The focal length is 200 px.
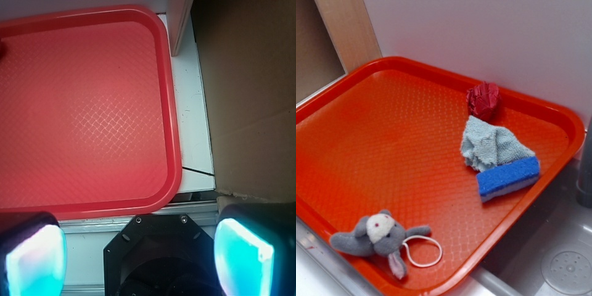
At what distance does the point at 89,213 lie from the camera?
0.863ft

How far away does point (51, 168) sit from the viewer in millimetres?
273

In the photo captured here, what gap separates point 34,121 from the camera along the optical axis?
27.8 cm

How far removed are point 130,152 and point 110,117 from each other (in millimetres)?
57

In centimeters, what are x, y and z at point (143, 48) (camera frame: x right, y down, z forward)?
(-0.5, -14.5, 29.5)

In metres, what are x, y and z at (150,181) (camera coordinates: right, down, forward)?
(0.003, 0.046, 0.277)

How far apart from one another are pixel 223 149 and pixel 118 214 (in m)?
0.157

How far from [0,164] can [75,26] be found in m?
0.232

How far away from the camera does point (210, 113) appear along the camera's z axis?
0.916ft

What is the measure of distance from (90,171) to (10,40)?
0.785 ft

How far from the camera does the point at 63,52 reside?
11.35 inches

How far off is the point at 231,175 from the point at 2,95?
0.333 m

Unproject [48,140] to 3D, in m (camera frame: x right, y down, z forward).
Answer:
(-0.140, -0.011, 0.276)

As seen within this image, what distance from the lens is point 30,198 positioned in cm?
26.8

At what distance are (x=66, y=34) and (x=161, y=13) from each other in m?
0.146

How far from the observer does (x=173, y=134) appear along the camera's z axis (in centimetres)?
27.8

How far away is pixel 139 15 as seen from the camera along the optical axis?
0.292 metres

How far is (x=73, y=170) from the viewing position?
274 mm
